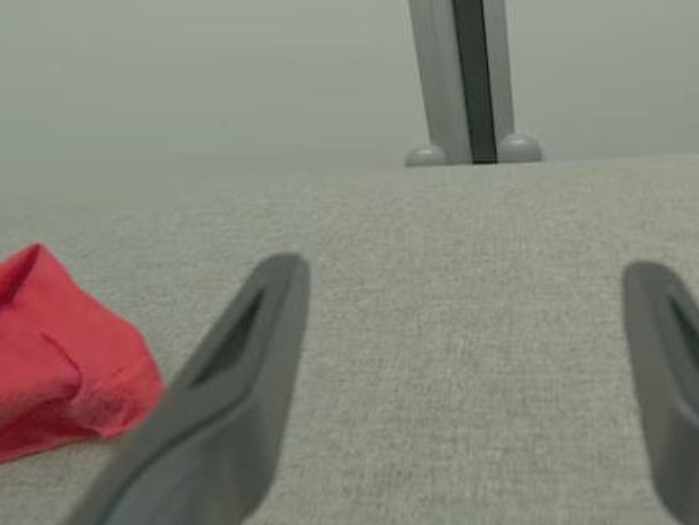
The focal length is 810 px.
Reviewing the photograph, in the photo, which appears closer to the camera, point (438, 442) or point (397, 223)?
point (438, 442)

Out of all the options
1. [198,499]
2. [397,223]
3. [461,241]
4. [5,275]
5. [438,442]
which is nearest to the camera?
[198,499]

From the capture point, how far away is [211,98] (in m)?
0.734

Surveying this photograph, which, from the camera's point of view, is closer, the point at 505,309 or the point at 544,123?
the point at 505,309

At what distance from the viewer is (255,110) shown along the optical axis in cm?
72.9

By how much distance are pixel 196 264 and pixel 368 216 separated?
0.246 ft

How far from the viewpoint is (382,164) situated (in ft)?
2.398

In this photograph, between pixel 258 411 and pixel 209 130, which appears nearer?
pixel 258 411

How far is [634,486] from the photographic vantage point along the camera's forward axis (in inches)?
7.73

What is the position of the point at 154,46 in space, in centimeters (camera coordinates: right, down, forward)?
(-16.5, -18.7, 71.8)

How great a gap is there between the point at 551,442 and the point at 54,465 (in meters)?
0.143

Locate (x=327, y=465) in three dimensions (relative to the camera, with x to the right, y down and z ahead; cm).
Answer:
(-0.5, 5.6, 22.6)

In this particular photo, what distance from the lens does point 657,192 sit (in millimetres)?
333

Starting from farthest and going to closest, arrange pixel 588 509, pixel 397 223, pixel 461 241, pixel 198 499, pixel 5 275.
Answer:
1. pixel 397 223
2. pixel 461 241
3. pixel 5 275
4. pixel 588 509
5. pixel 198 499

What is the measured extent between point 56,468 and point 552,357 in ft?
0.490

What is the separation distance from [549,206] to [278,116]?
0.430 metres

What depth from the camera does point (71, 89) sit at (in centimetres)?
76.0

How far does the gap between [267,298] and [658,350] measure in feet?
0.155

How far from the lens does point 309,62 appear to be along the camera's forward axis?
2.277 feet

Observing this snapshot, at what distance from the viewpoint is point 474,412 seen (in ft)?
0.756

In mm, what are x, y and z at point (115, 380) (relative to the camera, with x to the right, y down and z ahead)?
(-68, 35, 251)

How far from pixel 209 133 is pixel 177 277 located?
17.28 inches

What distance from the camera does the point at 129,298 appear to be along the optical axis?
326 mm
